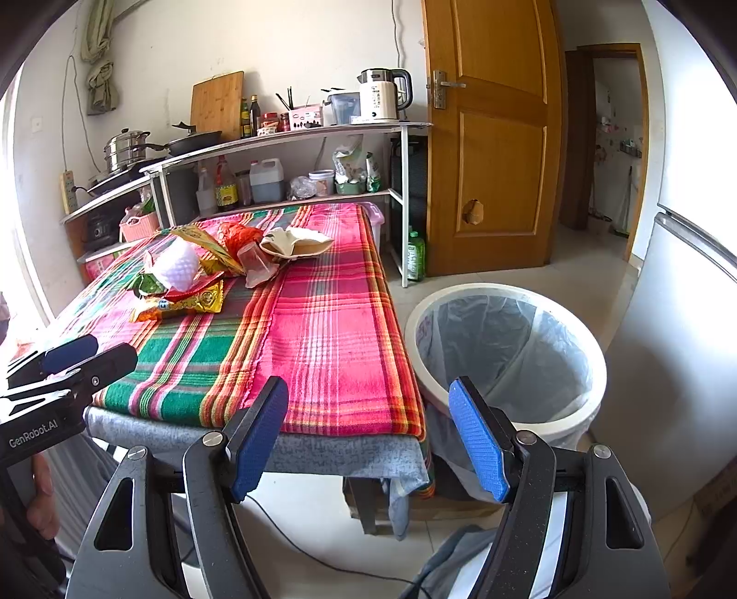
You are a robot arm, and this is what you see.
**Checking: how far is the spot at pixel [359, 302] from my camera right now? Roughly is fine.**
That's 272 mm.

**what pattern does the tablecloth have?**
It has a plaid pattern of crossing stripes.

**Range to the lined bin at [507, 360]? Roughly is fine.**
About 389 mm.

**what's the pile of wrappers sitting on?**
It's sitting on a table covered with a cloth.

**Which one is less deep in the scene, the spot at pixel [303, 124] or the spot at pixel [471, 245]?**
I'd say the spot at pixel [303, 124].

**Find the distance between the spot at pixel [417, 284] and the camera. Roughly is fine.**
About 1310 mm.

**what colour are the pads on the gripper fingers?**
The pads are blue.

